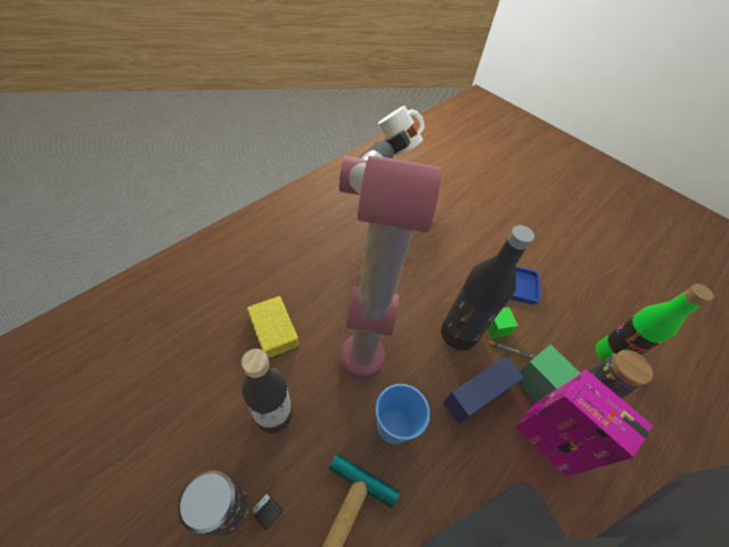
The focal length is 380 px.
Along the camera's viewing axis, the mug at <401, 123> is 33 inches out.
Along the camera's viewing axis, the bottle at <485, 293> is 23 inches out.
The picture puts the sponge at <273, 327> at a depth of 27 inches.
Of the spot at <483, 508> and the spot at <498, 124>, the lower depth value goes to the spot at <483, 508>.
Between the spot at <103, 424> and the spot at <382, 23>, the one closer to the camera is the spot at <103, 424>.
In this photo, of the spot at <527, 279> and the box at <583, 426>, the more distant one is the spot at <527, 279>.
